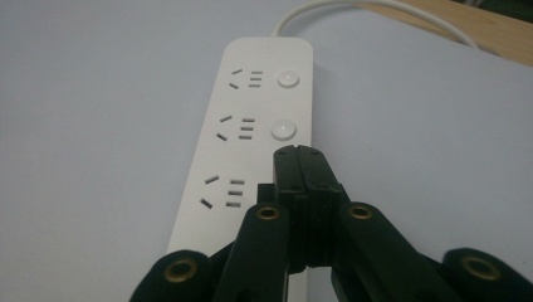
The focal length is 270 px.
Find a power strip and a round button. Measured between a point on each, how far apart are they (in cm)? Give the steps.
Power strip: pixel (252, 126), depth ≈ 16.8 cm
Round button: pixel (283, 130), depth ≈ 16.2 cm
Difference in the image plane ≈ 1.9 cm
Depth difference = 16.8 - 16.2 = 0.6 cm
Straight-line distance = √(difference in the image plane² + depth difference²) = √(1.9² + 0.6²) = 2.0 cm
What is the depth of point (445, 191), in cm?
16.8
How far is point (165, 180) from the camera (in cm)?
18.5
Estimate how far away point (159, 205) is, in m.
0.176
